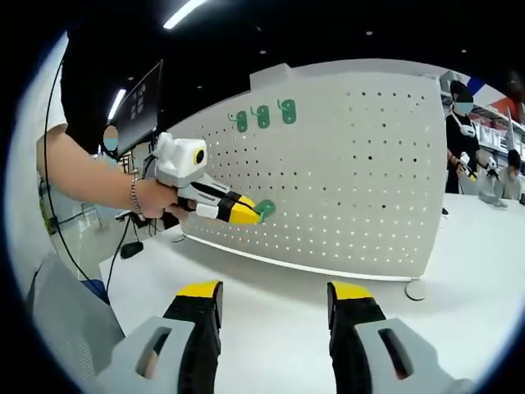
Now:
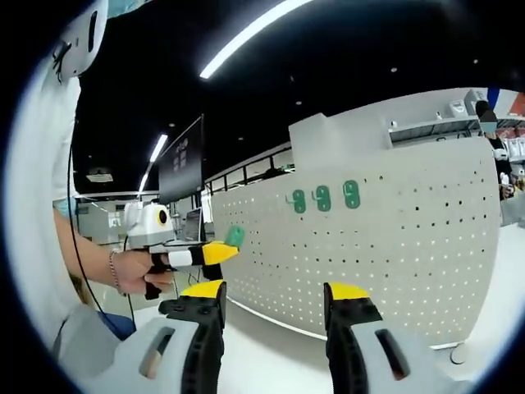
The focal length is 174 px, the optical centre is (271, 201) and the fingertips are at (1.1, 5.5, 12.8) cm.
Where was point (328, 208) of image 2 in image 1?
[267, 125]
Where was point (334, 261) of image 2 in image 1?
[286, 188]
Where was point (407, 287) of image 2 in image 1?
[360, 218]
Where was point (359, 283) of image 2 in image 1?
[313, 211]
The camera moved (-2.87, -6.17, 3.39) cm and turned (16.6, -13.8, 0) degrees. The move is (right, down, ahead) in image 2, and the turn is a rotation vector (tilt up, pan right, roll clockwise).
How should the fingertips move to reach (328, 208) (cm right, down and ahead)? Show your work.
Same point in image 1: (267, 125)
Lens distortion: too large to triangulate
Depth by eye ≈ 28.5 cm
Right of the camera ≈ 9.7 cm
Down from the camera ≈ 1.2 cm
From the fingertips = (right, down, depth) − fingertips = (9.7, 1.2, 28.5) − (1.1, 5.5, 12.8) = (8.6, -4.3, 15.7) cm
Between the fingers? no
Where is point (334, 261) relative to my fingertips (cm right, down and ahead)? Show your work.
Same point in image 1: (286, 188)
Lens distortion: too large to triangulate
Depth by eye ≈ 28.0 cm
Right of the camera ≈ 11.0 cm
Down from the camera ≈ 10.5 cm
From the fingertips = (right, down, depth) − fingertips = (11.0, 10.5, 28.0) − (1.1, 5.5, 12.8) = (9.9, 5.0, 15.2) cm
Between the fingers? no
